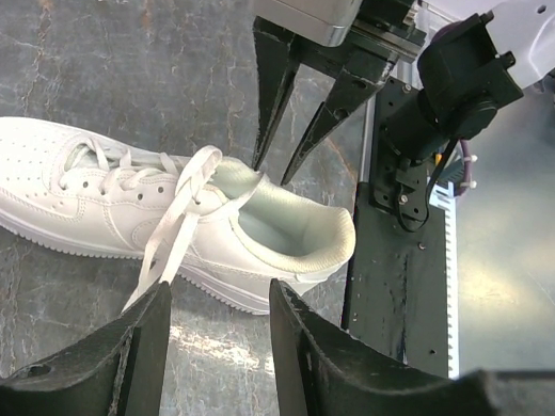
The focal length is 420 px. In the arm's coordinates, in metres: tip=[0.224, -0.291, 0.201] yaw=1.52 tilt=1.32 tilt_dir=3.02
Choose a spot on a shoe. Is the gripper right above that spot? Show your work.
Shoe: at (79, 192)
Going straight down, the gripper lands at: (150, 364)
Error right in the picture: about -0.063 m
Error up in the picture: about 0.098 m
Picture right, in the arm's axes = (cos(yaw), sin(yaw)) = (cos(1.52), sin(1.52)) = (0.051, 0.999)
Picture up, in the arm's axes = (-sin(yaw), cos(yaw)) = (-0.999, 0.051)
Move = error right * picture right + error up * picture up = -0.063 * (0.051, 0.999) + 0.098 * (-0.999, 0.051) = (-0.101, -0.058) m
New position = tip + move = (0.224, -0.291) + (-0.101, -0.058) = (0.123, -0.349) m
Distance to move = sqrt((-0.101)^2 + (-0.058)^2) = 0.116 m
Lined up (within 0.02 m)? 0.116 >= 0.02, so no
